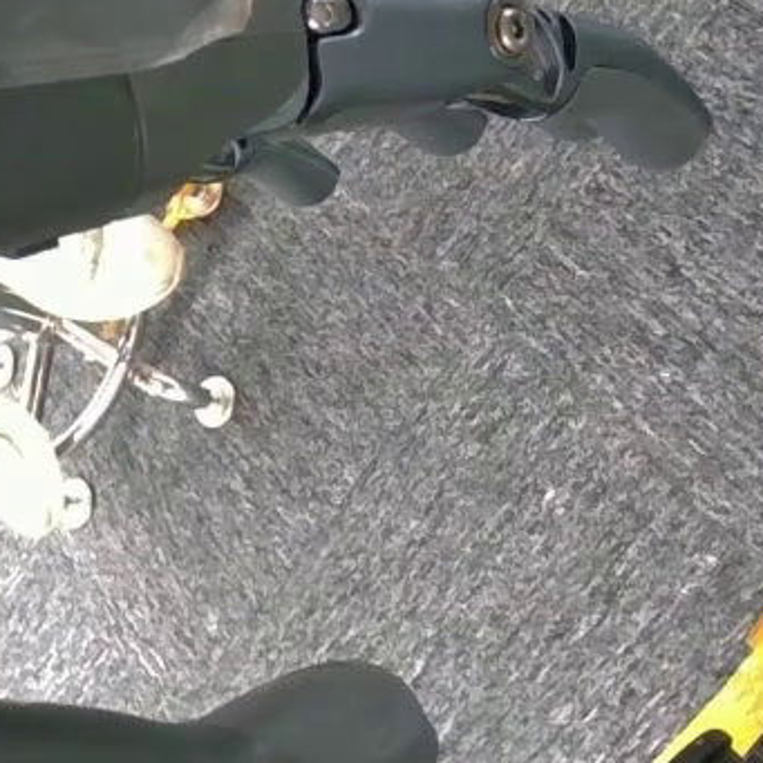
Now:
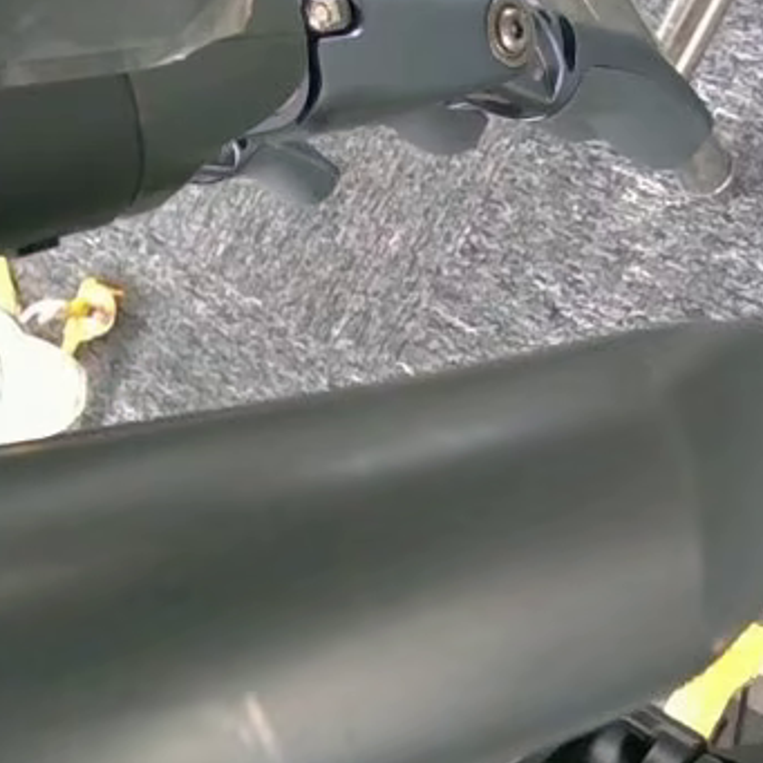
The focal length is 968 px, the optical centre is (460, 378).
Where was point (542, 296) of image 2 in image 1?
[664, 250]
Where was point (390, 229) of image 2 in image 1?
[514, 151]
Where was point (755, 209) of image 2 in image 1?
out of view
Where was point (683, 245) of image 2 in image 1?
out of view
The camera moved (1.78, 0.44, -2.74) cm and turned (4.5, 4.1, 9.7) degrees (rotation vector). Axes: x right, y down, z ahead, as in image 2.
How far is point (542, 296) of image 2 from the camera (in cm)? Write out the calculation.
Same point in image 1: (664, 250)
Lens distortion: small
With the camera's turn undone = (664, 250) rotated by (-4.5, -4.1, -9.7) degrees = (574, 301)
Parallax in x = 574 - 542 = 32 px
Pixels from centre = 574 - 460 = 114 px
Depth = (focal length * move right - pixels from centre * move ahead) / parallax = (968 * 1.78 - 114 * (-2.74)) / 32 = (1723.04 - (-312.36)) / 32 = 2035.4 / 32 = 63.6 cm
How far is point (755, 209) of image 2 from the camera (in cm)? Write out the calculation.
Same point in image 1: out of view, so can't triangulate
Depth by eye ≈ 59.1 cm
